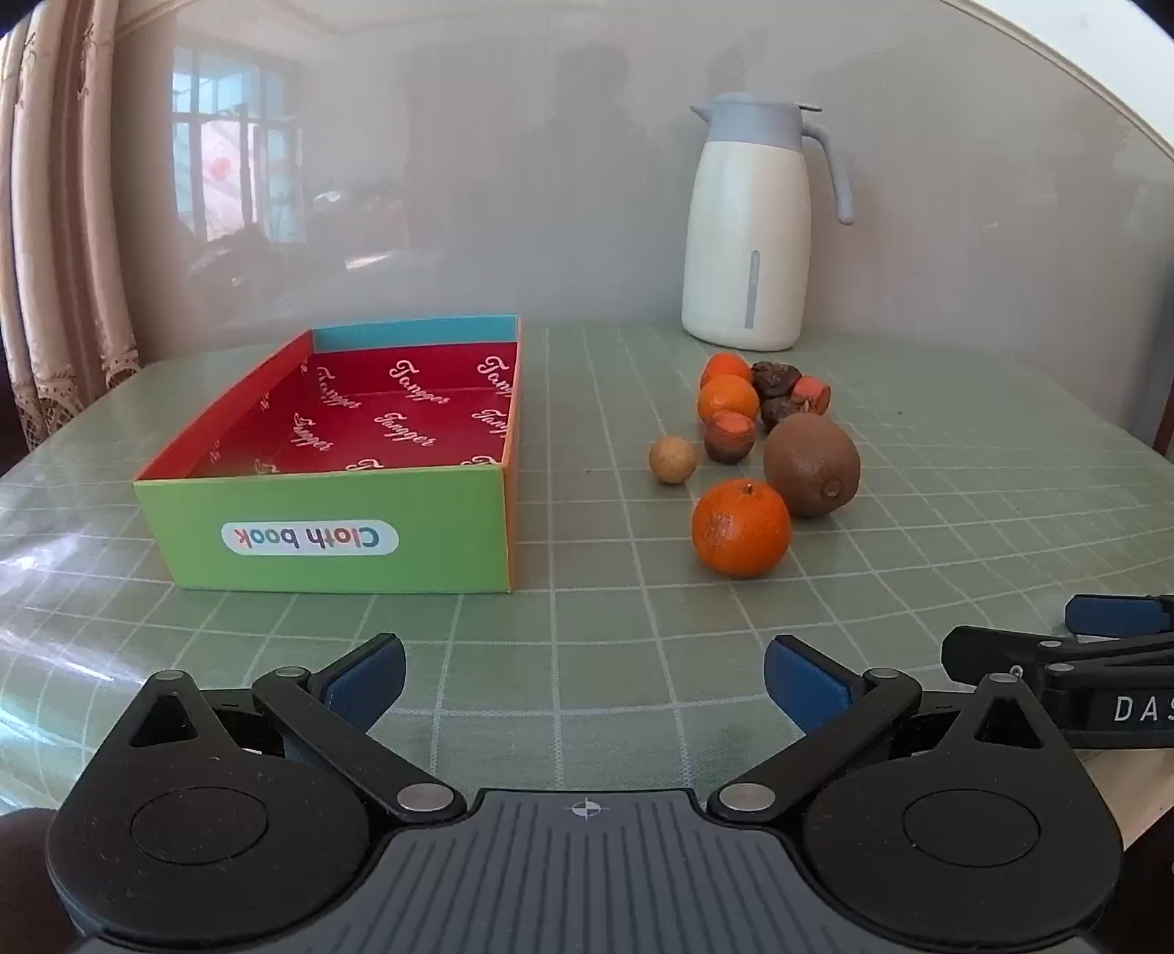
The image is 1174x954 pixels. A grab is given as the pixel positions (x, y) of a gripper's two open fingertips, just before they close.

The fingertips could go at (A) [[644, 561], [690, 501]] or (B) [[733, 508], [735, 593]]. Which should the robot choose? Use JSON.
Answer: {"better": "B", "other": "slips"}

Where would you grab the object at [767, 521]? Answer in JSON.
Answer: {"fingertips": [[660, 518], [823, 562]]}

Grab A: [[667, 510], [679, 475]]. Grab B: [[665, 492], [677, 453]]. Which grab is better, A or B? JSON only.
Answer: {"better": "B", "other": "finger_hits_object"}

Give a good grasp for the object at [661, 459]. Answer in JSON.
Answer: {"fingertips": [[635, 451], [710, 492]]}

